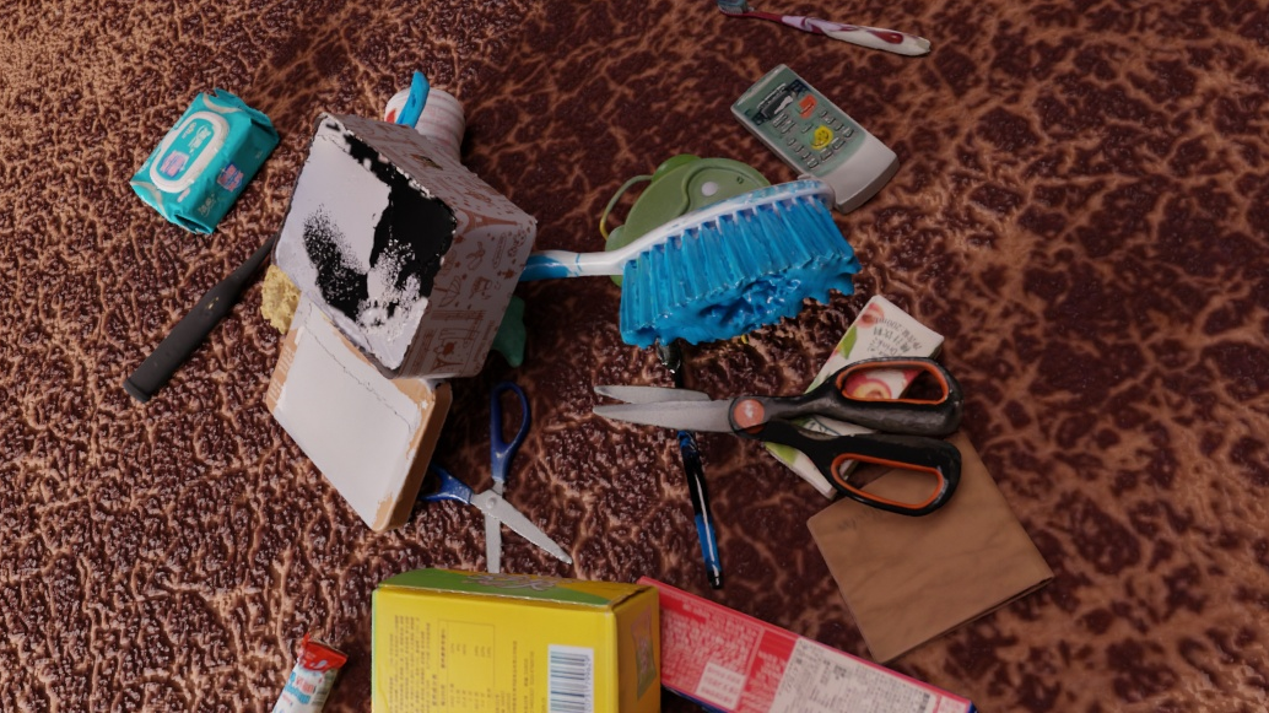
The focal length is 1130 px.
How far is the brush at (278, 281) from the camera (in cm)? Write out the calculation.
Edges: (421, 72), (265, 320)
Physical span parallel to the image plane ≈ 23.4 cm
Span in pixels = sqrt((421 - 265)^2 + (320 - 72)^2) = 293 px
Depth = focal length * physical span / span in pixels = 1130 * 23.4 / 293 = 90.2 cm
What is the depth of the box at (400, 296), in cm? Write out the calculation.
Edges: (445, 150), (313, 465)
Physical span parallel to the image plane ≈ 24.6 cm
Span in pixels = sqrt((445 - 313)^2 + (465 - 150)^2) = 342 px
Depth = focal length * physical span / span in pixels = 1130 * 24.6 / 342 = 81.3 cm
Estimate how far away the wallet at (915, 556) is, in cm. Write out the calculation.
Edges: (841, 597), (1007, 503)
Physical span parallel to the image plane ≈ 11.4 cm
Span in pixels = sqrt((1007 - 841)^2 + (597 - 503)^2) = 191 px
Depth = focal length * physical span / span in pixels = 1130 * 11.4 / 191 = 67.4 cm
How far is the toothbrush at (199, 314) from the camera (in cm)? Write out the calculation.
Edges: (278, 234), (131, 395)
Physical span parallel to the image plane ≈ 19.1 cm
Span in pixels = sqrt((278 - 131)^2 + (395 - 234)^2) = 218 px
Depth = focal length * physical span / span in pixels = 1130 * 19.1 / 218 = 99.0 cm
